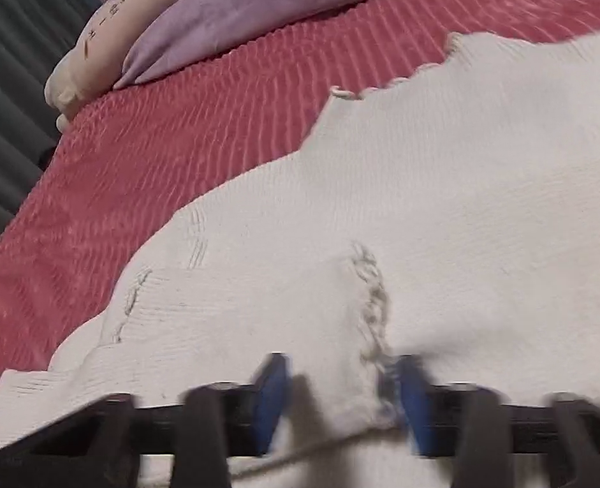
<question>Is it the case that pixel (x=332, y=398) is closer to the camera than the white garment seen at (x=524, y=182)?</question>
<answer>yes</answer>
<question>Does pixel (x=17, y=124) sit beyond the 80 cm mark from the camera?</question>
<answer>yes</answer>
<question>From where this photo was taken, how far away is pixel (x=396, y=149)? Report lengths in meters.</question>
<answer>0.246 m</answer>
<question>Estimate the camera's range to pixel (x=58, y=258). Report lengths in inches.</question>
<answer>18.1 in</answer>
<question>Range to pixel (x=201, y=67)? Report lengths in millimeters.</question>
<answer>601 mm</answer>
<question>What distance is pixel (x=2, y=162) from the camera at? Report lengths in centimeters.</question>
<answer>136.8 cm</answer>
